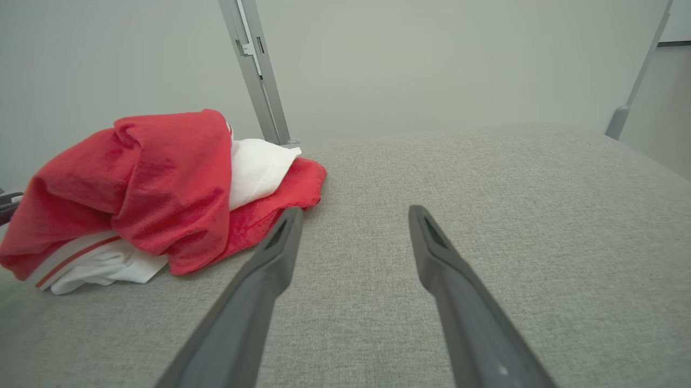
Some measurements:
Prompt: How far back from the lens is the spot at (553, 154)?
Response: Somewhere near 0.312 metres.

Prompt: How far back from the lens is the spot at (298, 351)?
Response: Somewhere near 0.163 metres.

Prompt: How far back from the lens is the spot at (355, 94)?
Response: Somewhere near 0.692 metres.

Prompt: How far back from the lens is the spot at (263, 113)?
Response: Somewhere near 0.724 metres.

Prompt: How far back from the lens is the spot at (609, 223)?
Response: Somewhere near 0.214 metres.

Prompt: How far back from the lens is the spot at (204, 346)?
Response: Somewhere near 0.056 metres.

Prompt: What is the depth value of the spot at (639, 64)?
Response: About 0.640 metres from the camera.

